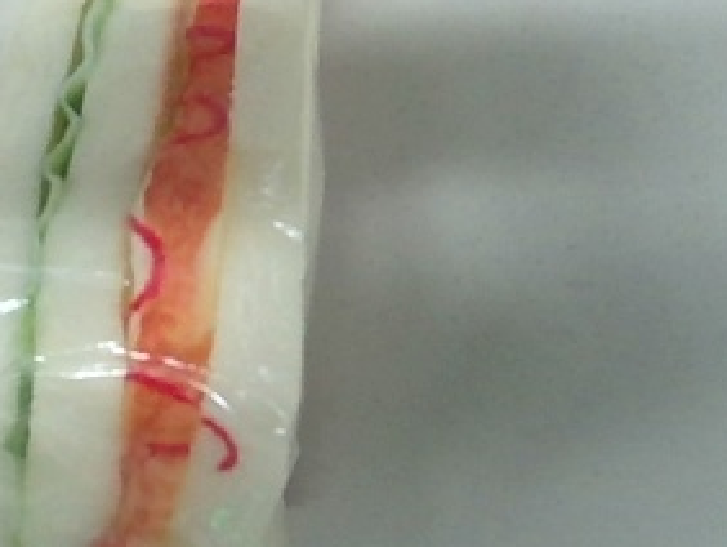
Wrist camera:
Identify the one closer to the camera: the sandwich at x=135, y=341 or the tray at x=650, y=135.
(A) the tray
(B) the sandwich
B
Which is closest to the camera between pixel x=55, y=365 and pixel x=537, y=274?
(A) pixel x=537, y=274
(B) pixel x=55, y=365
B
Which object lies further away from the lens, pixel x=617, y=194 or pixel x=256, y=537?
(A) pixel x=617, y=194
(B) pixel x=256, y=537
A
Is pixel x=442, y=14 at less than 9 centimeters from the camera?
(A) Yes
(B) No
B
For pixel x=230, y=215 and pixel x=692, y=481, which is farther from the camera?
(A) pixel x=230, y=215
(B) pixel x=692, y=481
B
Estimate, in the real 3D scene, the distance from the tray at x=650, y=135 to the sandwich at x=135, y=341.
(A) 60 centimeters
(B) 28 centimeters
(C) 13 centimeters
C
